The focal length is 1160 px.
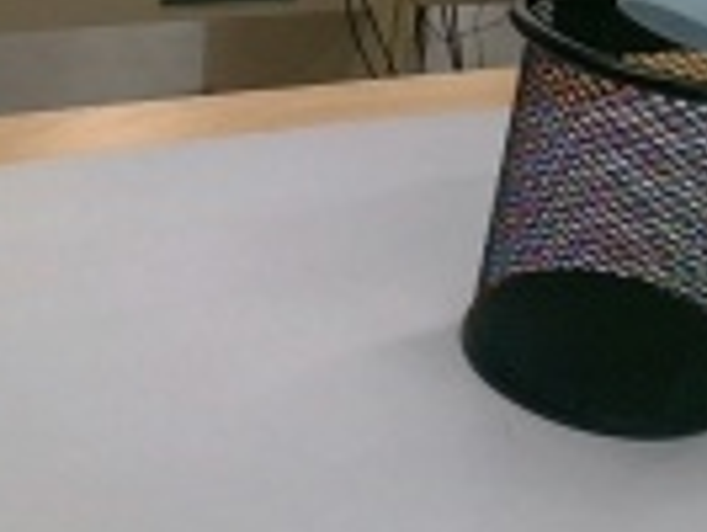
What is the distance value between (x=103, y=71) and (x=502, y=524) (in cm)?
208.0

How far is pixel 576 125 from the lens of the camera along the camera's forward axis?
0.277 m

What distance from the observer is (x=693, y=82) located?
258mm

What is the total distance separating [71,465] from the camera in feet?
0.878

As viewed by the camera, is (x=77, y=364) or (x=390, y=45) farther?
(x=390, y=45)

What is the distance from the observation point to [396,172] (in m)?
0.447

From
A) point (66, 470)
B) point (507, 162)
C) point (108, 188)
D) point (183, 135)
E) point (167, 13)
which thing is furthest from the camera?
point (167, 13)

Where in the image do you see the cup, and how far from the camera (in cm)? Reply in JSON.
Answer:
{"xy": [656, 215], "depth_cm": 27.7}

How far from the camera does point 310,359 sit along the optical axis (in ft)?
1.053

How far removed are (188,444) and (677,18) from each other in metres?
0.151

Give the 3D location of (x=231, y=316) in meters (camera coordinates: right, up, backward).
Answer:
(-0.036, -0.015, -0.336)

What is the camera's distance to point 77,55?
228.6 centimetres

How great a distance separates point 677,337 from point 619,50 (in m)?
0.087

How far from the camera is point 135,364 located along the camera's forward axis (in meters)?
0.309

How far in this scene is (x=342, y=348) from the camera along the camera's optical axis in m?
0.327

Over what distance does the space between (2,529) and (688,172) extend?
0.174m

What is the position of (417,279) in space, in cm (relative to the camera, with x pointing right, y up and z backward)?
(2.0, -0.5, -37.2)

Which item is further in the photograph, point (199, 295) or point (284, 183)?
point (284, 183)
